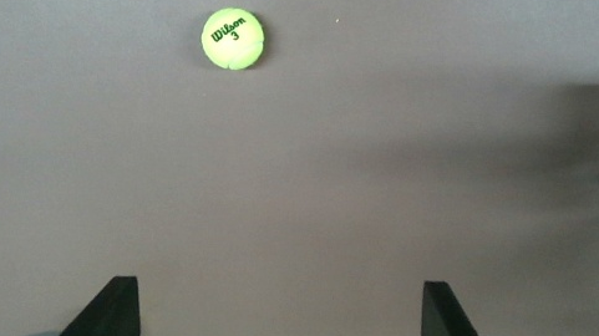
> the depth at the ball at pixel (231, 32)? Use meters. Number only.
0.518
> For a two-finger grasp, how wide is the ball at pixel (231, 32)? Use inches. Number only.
2.6
